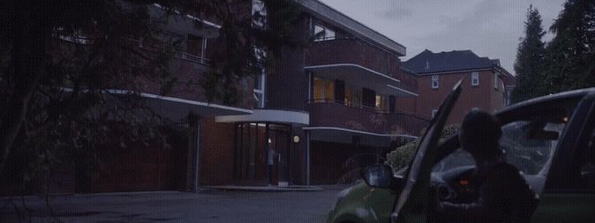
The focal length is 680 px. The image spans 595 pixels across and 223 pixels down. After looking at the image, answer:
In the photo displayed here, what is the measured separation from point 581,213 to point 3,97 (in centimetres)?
666

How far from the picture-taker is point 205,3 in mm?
7878

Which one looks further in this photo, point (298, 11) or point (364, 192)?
point (298, 11)

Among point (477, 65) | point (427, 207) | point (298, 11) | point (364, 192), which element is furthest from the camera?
point (477, 65)

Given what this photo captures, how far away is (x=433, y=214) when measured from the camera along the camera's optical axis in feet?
10.4

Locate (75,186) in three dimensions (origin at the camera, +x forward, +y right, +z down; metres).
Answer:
(19.42, -6.36, 2.15)

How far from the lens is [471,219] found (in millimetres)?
3069

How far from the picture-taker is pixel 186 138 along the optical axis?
21.2 metres

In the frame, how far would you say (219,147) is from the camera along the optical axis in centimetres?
2529

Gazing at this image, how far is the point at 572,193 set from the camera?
309 cm

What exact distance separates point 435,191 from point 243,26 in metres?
4.88

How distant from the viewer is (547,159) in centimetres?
379

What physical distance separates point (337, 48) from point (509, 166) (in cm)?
2597

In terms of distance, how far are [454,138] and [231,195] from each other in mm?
17310

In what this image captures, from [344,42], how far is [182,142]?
925 cm

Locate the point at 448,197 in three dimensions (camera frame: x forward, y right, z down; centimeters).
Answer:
(387, 86, 49)

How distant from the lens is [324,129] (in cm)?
2861

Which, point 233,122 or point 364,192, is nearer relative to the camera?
point 364,192

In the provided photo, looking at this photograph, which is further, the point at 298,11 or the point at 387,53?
the point at 387,53

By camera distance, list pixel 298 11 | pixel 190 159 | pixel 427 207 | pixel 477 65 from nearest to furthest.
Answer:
pixel 427 207 → pixel 298 11 → pixel 190 159 → pixel 477 65

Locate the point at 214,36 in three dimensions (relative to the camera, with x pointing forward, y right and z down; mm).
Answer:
(21006, -2582, -2323)

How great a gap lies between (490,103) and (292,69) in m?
23.9

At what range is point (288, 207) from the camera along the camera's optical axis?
16518 mm
